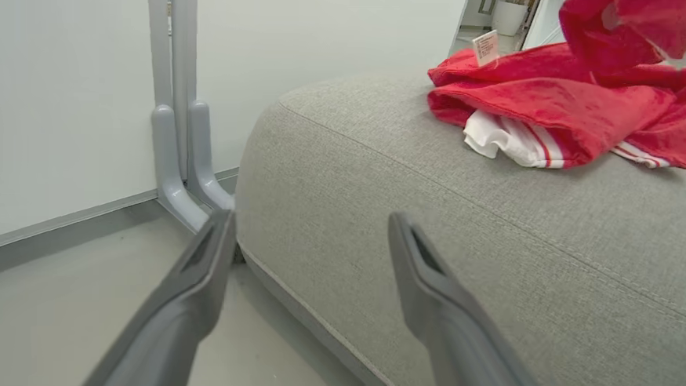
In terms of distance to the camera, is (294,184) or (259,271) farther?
(259,271)

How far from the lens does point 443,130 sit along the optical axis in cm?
40.1

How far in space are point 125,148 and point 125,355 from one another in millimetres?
640

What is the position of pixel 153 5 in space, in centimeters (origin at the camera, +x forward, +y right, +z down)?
(54.3, -28.0, -28.0)

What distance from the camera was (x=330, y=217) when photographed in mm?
402

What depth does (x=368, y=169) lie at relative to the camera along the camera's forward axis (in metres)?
0.381

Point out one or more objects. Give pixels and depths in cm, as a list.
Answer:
- grey seat (503, 263): 30.8 cm
- grey partition post (189, 169): 70.6 cm

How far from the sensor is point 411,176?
362 mm

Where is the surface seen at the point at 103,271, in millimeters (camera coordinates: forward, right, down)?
(580, -389, 127)

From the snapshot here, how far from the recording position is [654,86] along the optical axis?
438 mm

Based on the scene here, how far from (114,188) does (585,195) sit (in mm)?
650

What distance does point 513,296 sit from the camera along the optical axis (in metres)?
0.301

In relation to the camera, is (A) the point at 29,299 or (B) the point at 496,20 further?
(B) the point at 496,20

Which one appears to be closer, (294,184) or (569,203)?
(569,203)

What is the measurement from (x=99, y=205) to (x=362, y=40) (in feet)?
2.269

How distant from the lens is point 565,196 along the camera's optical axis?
1.078 ft

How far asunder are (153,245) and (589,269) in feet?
2.081

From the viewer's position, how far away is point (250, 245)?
1.701ft
